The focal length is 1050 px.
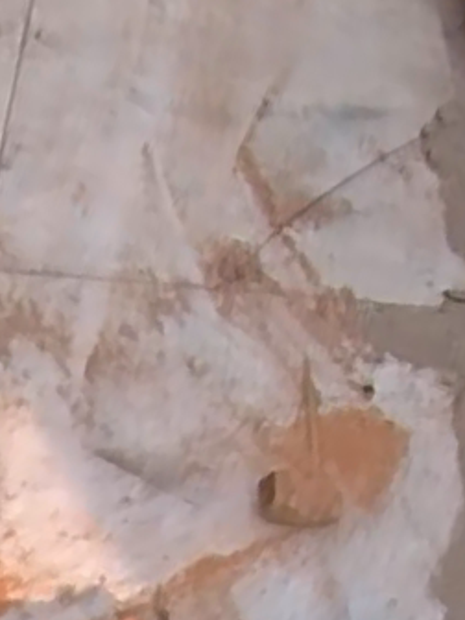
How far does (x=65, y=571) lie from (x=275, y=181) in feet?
1.316

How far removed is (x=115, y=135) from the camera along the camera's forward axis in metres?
0.934

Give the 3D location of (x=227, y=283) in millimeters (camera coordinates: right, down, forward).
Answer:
(-4, -20, 827)

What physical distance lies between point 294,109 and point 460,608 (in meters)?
0.483

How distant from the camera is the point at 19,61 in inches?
38.49

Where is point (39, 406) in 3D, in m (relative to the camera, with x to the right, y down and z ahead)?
(-0.136, 0.069, 0.732)

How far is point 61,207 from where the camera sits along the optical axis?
86.2 centimetres

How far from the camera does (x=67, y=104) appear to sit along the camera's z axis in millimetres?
944

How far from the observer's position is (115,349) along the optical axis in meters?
0.774

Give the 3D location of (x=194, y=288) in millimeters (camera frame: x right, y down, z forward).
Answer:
(-30, -16, 824)

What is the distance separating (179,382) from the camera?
76.6cm

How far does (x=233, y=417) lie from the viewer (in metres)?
0.752

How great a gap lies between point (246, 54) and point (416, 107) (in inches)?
6.66

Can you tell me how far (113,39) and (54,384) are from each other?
376 millimetres

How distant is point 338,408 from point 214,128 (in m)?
0.315

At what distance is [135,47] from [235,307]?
32.7 cm

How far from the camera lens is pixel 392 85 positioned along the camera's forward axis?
0.999 m

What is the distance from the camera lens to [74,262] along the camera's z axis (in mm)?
823
